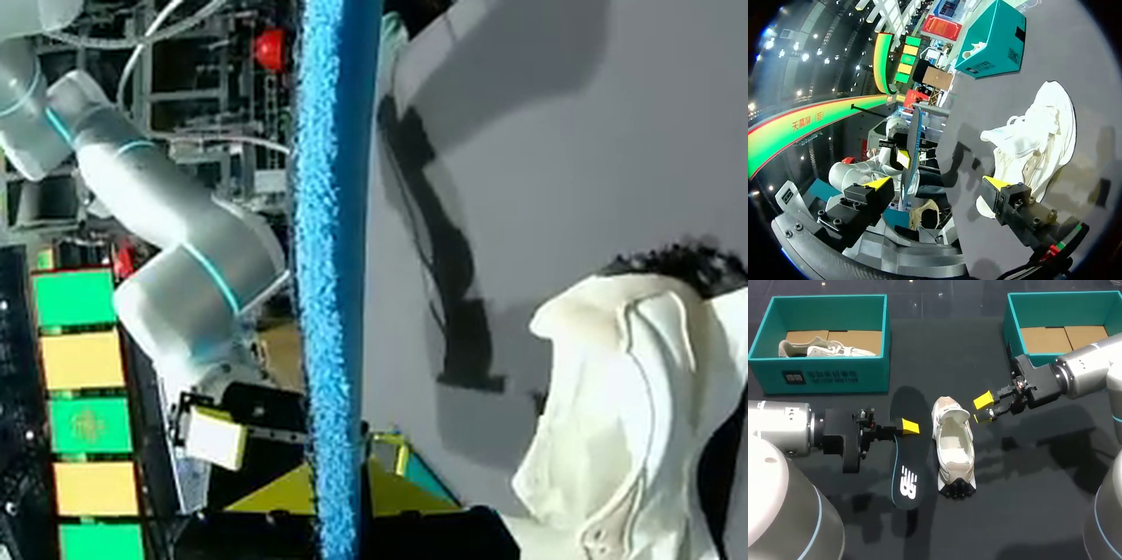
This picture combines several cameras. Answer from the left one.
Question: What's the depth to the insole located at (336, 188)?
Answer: 0.055 m

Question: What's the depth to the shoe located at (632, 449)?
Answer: 0.204 m

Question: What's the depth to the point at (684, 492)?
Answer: 0.221 m

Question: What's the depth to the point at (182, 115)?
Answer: 2.206 m

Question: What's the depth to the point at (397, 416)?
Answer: 0.832 m

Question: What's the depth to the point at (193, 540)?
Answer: 0.072 m

